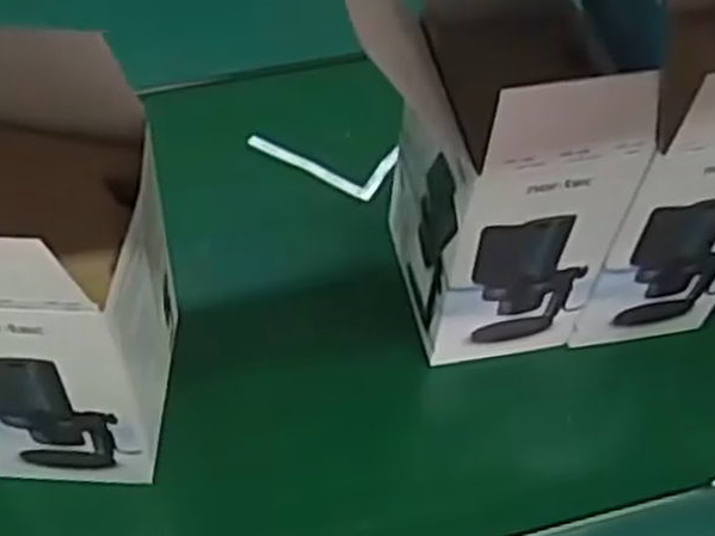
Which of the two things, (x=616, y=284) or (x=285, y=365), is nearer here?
(x=616, y=284)

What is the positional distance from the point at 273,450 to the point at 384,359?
0.13 metres

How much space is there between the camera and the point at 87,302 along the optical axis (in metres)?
0.48

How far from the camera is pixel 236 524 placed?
79.7 cm

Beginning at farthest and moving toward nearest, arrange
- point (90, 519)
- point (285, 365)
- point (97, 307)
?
point (285, 365), point (90, 519), point (97, 307)

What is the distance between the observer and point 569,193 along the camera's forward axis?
599mm

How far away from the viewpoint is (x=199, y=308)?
820 millimetres

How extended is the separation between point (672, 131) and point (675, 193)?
0.07m

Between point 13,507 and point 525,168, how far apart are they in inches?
18.59

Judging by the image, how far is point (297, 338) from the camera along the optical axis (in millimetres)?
837

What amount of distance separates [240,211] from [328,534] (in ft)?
0.98

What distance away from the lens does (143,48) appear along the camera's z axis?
1.16 metres

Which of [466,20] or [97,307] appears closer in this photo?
[97,307]

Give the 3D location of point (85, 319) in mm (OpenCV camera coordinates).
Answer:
(-146, 27, 493)

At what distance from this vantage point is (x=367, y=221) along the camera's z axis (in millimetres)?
857

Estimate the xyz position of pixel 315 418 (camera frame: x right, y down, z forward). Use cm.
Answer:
(-3.8, 13.3, 82.6)

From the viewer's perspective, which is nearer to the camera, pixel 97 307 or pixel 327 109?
pixel 97 307

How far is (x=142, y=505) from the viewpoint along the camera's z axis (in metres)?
0.78

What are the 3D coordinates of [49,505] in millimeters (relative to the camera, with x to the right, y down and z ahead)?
(-247, 190, 739)

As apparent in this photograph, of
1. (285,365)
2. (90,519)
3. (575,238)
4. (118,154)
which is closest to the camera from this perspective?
(118,154)

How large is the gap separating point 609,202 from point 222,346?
370mm

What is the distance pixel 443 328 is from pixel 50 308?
0.32m

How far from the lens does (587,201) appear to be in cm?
60.7
